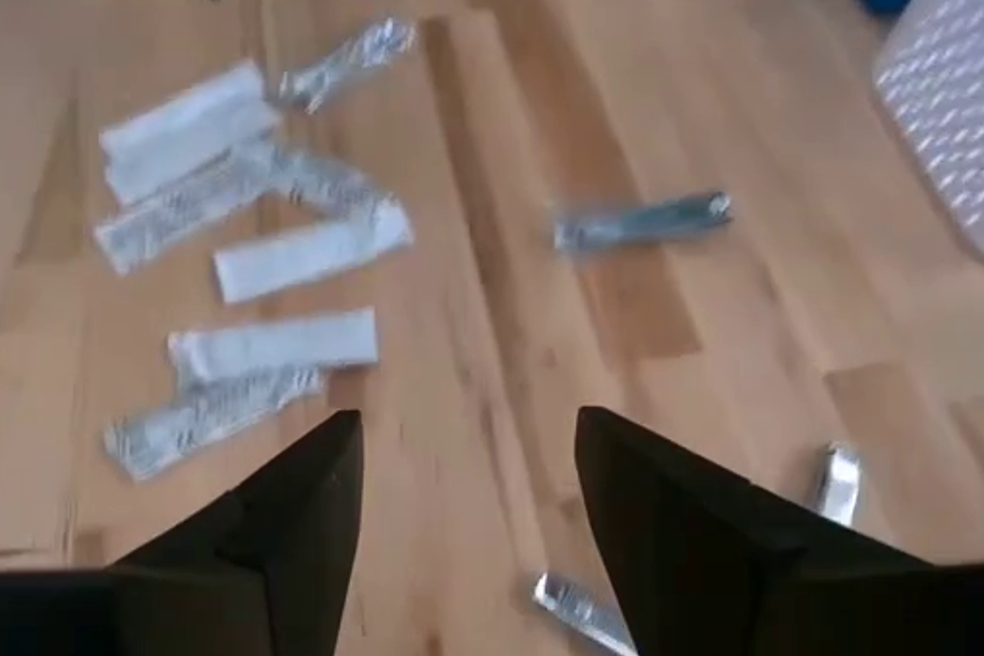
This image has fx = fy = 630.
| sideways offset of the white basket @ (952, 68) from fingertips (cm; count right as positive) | 22.5 |
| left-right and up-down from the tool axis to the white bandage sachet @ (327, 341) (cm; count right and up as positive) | (-5.0, -4.7) |
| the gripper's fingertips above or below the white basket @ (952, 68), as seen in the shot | below |
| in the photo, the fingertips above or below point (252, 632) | above |
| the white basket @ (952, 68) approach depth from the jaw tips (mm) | 203 |
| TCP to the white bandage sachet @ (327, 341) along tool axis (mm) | 156 |
